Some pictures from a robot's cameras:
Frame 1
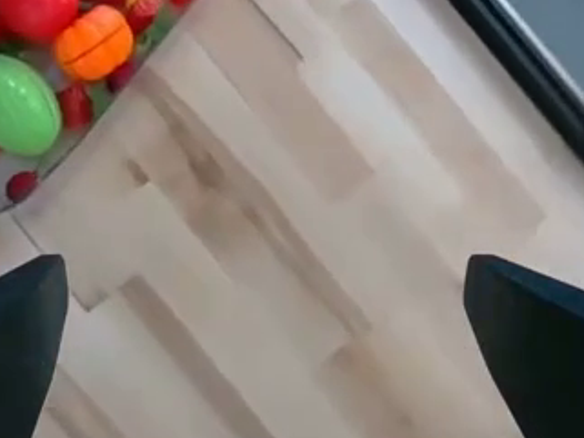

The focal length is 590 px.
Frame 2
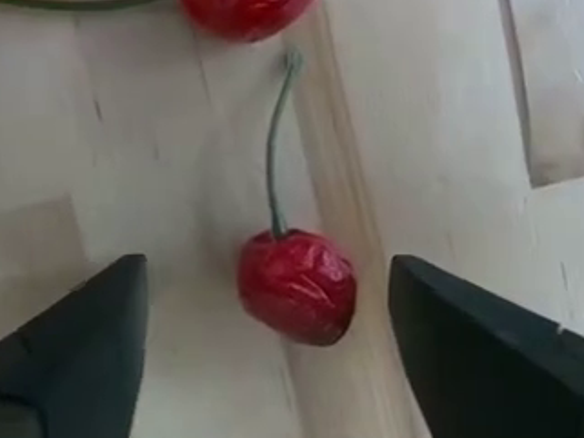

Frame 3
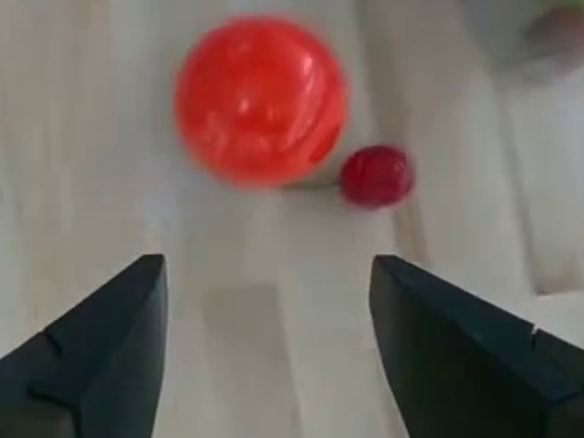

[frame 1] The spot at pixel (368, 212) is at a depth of 17.2 inches.
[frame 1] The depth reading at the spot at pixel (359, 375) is 16.7 inches.
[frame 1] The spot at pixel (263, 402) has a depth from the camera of 15.9 inches.
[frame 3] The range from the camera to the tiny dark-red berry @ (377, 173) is 7.7 inches.
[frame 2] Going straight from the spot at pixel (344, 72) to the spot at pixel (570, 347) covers 2.4 inches.
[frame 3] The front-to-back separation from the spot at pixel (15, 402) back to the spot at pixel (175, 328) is 6.1 inches.
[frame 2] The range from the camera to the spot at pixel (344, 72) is 4.4 inches.
